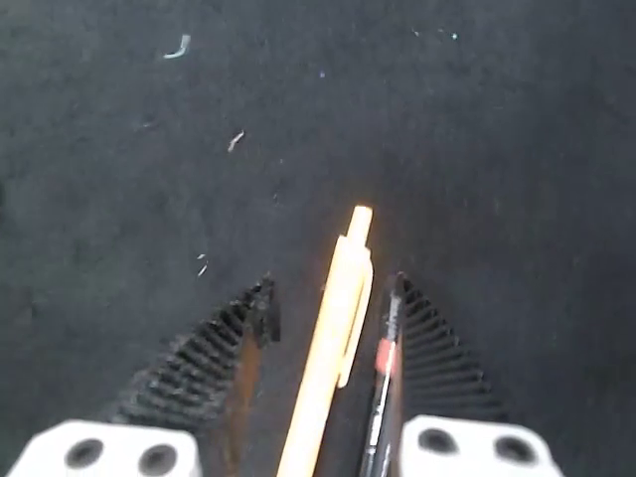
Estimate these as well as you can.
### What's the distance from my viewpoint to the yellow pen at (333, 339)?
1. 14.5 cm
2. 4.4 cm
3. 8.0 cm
1.

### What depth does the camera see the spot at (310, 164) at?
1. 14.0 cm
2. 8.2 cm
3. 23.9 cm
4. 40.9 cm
1.

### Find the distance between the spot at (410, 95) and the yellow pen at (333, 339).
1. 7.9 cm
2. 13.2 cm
1.

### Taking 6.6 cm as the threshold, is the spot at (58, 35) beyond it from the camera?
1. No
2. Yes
2.

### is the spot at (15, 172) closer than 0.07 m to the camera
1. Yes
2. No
2.

